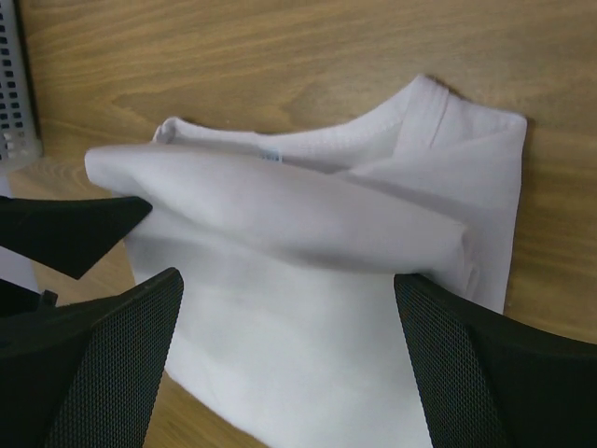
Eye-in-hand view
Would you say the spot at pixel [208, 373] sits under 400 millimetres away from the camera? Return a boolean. true
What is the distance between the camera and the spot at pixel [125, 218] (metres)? 0.236 metres
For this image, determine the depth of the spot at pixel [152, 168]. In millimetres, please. 201 millimetres
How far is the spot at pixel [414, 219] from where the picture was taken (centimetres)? 13.4 centimetres
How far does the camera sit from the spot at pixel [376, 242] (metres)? 0.135 metres
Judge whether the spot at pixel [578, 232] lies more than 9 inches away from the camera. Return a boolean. false
